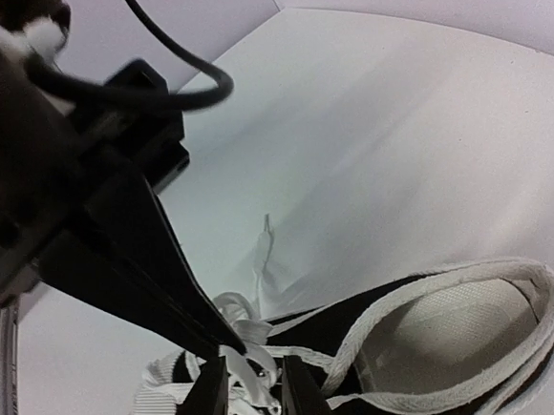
The sneaker on the left side of the tool? Answer: no
How far forward is the sneaker, measured from the fingertips along where the gripper points? Answer: The sneaker is 0.020m ahead.
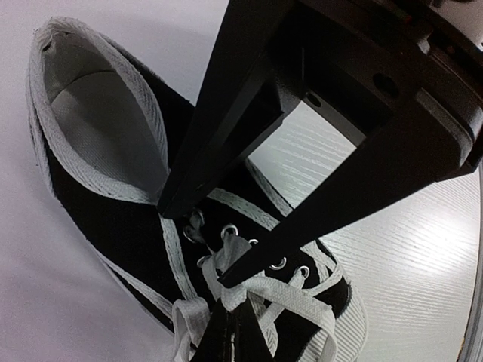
The shoe on the left side of the tool? Answer: yes
How far forward is the shoe, measured from the fingertips along where the gripper points? Answer: The shoe is 0.067m ahead.
